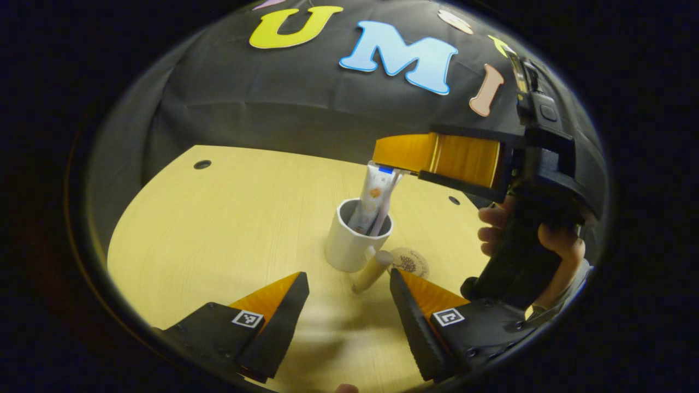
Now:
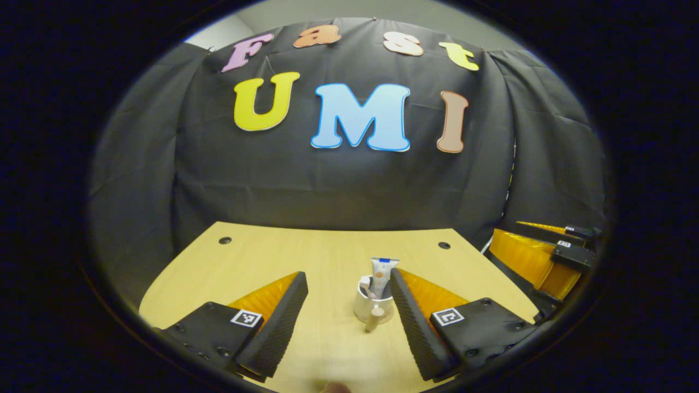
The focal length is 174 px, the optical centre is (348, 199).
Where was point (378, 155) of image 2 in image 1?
[414, 90]
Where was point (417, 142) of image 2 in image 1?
[455, 91]
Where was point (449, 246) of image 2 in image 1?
[458, 202]
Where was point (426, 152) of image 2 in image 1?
[457, 104]
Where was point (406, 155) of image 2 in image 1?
[442, 100]
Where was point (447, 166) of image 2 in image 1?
[471, 125]
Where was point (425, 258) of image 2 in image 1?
[439, 209]
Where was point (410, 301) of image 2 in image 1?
on the gripper
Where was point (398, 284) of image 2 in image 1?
on the gripper
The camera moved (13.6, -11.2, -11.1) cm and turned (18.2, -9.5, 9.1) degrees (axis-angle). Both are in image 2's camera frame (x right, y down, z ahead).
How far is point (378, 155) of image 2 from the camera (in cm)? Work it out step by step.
In image 1: (414, 90)
Lens distortion: too large to triangulate
Estimated depth ≈ 66.7 cm
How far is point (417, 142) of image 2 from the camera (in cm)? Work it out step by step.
In image 1: (455, 91)
Lens distortion: too large to triangulate
Estimated depth ≈ 64.2 cm
